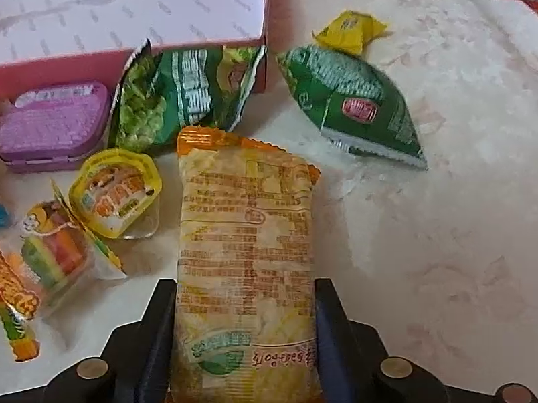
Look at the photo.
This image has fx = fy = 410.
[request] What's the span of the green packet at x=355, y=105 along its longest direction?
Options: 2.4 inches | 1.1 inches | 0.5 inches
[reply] 2.4 inches
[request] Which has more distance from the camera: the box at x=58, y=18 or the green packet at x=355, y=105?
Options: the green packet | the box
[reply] the box
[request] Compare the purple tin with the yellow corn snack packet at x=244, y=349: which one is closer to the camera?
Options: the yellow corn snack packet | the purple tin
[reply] the yellow corn snack packet
